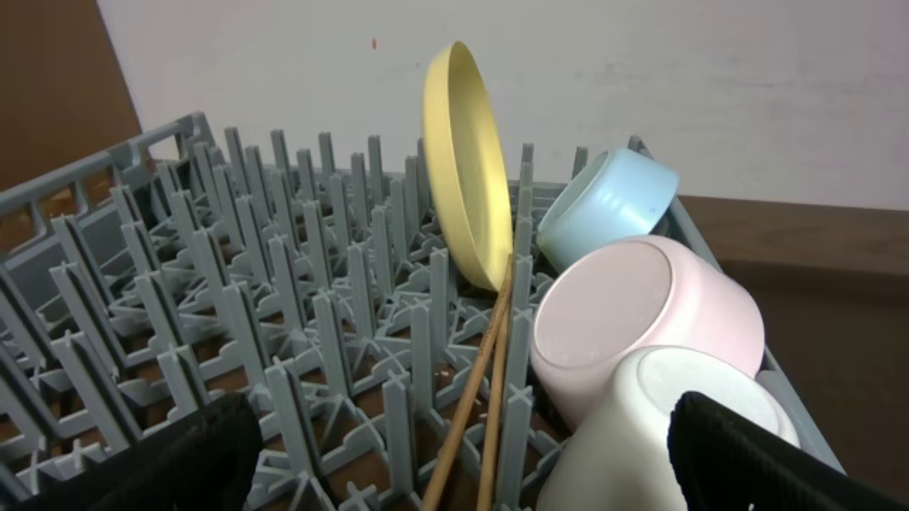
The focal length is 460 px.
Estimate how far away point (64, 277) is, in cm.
26.7
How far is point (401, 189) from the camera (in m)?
0.390
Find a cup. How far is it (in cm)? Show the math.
Location: (611, 206)
Edges: (552, 265), (655, 162)
Span in pixels = √((655 − 552)² + (265 − 162)²) = 146 px
Real span ≈ 10.3 cm
Depth = focal length × real span ÷ span in pixels = 460 × 10.3 ÷ 146 = 32.5 cm
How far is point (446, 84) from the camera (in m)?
0.273
